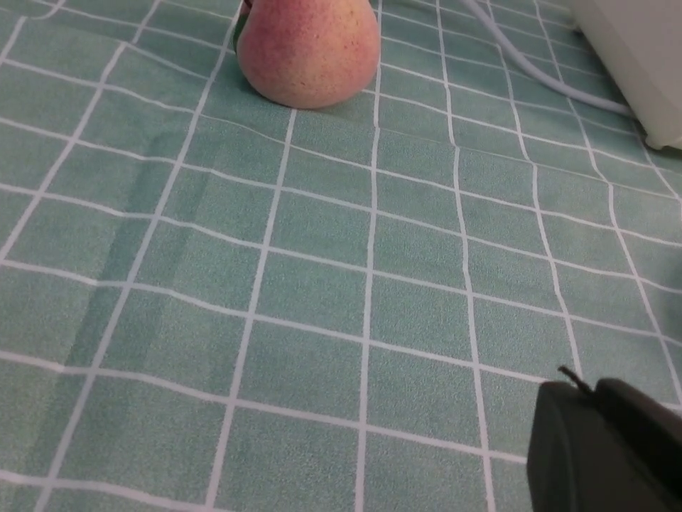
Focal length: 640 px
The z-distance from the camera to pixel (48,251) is 0.226 metres.
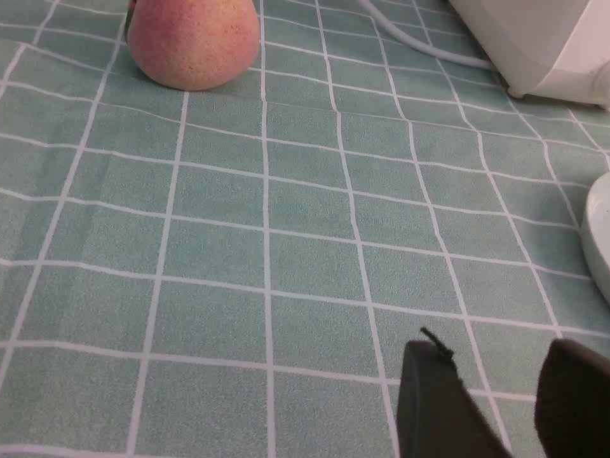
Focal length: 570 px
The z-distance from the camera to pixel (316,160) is 0.323 metres.
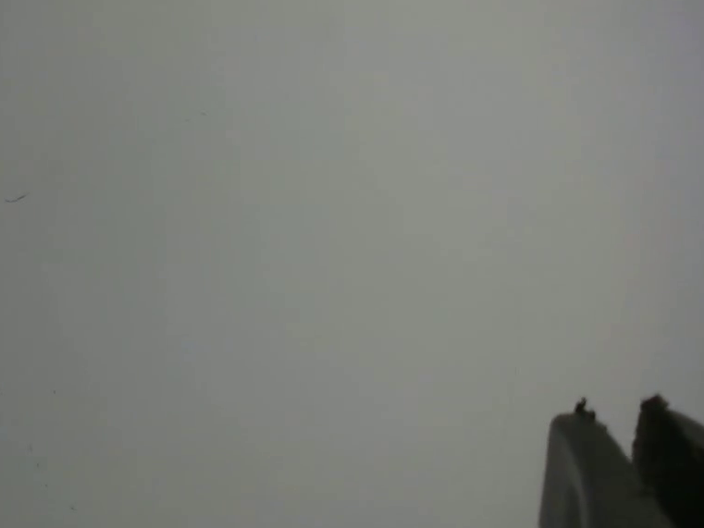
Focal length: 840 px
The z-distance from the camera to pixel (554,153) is 0.813 metres.
